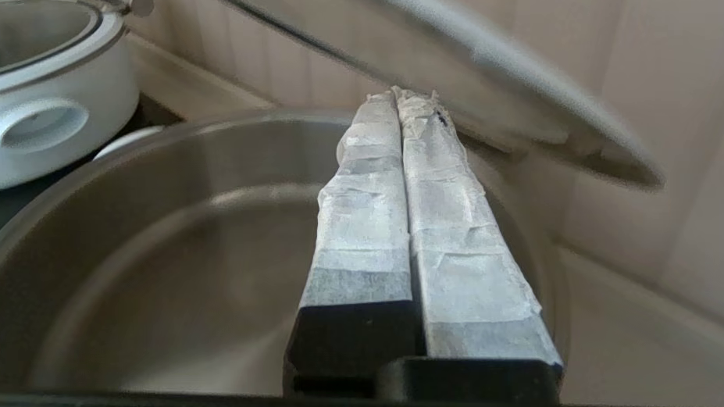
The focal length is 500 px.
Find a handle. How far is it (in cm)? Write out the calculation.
Location: (37, 124)
Edges: (32, 101), (47, 147)
Size in pixels = √((47 - 32)² + (147 - 101)²) = 48 px
Actual size ≈ 4.5 cm
Depth = focal length · actual size / size in pixels = 500 · 4.5 / 48 = 46.9 cm
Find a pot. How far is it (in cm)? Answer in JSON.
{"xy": [127, 292], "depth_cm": 34.9}
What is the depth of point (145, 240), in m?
0.37
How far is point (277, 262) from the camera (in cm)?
38.0
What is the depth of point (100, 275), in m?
0.35
